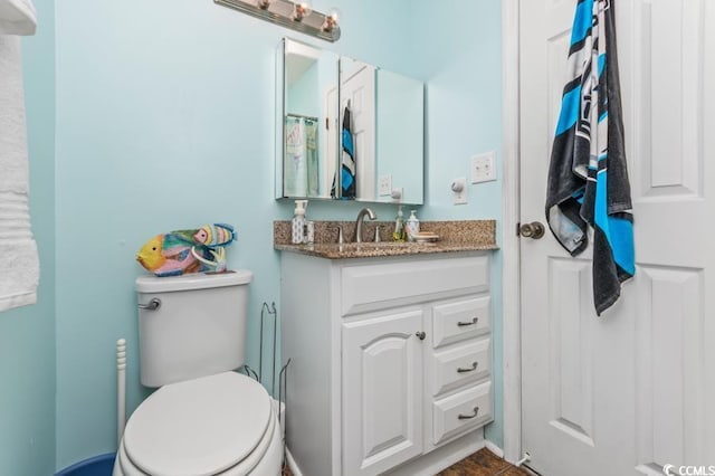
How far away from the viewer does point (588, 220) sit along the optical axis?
102 centimetres

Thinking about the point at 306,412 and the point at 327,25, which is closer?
the point at 306,412

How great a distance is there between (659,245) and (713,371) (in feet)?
1.15

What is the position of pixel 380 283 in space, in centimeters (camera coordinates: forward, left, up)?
(109, -8, -15)

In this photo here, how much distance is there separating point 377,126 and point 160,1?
1016 millimetres

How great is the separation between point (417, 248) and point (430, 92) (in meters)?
0.99

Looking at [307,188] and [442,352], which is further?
[307,188]

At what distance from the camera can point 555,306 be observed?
120 cm

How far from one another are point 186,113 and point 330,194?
0.67m

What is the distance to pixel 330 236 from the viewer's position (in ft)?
5.14

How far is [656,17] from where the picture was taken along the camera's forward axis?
3.09ft

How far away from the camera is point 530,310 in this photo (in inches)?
50.6

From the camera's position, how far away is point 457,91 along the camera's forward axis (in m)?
1.56

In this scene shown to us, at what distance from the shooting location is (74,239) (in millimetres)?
1104

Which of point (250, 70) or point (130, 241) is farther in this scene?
point (250, 70)

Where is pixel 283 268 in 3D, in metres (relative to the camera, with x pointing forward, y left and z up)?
(1.43, 0.33, -0.14)

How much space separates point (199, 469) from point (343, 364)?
458 millimetres

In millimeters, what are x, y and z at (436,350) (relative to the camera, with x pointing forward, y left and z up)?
(1222, -296, -422)

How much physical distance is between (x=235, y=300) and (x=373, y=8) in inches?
64.6

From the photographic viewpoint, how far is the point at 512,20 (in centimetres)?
131

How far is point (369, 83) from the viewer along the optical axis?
1.65 metres
